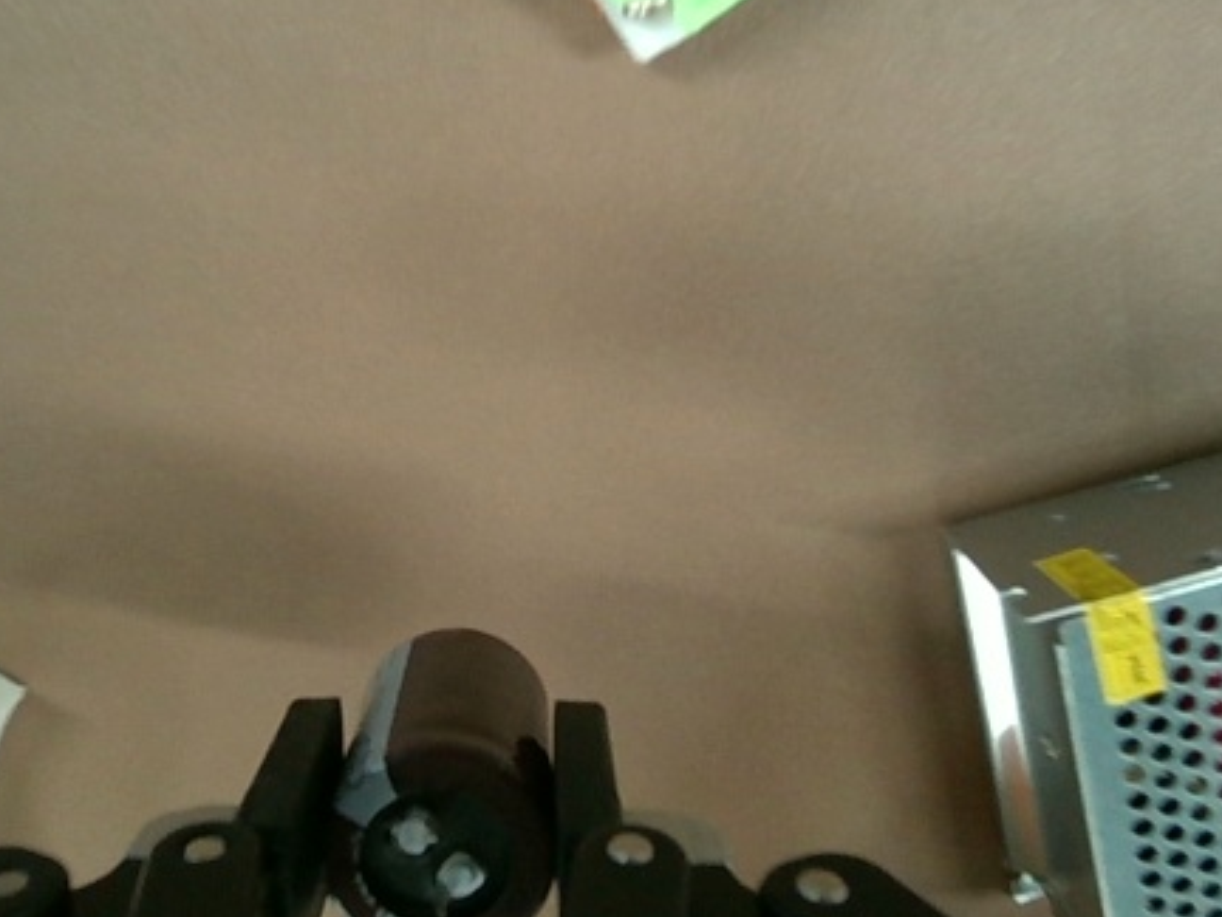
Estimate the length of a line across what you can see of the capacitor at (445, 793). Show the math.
True span ≈ 2.7 cm
Edges: (338, 793), (550, 793)
Span in pixels = 550 − 338 = 212 px
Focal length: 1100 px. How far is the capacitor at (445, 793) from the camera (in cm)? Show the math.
Distance from the camera = focal length × true span / span in pixels = 1100 × 2.7 / 212 = 14.0 cm
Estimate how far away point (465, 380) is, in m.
0.212
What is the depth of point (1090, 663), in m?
0.190
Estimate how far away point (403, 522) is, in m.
0.221
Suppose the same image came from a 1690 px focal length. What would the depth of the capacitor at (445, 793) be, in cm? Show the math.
Distance from the camera = focal length × true span / span in pixels = 1690 × 2.7 / 212 = 21.5 cm
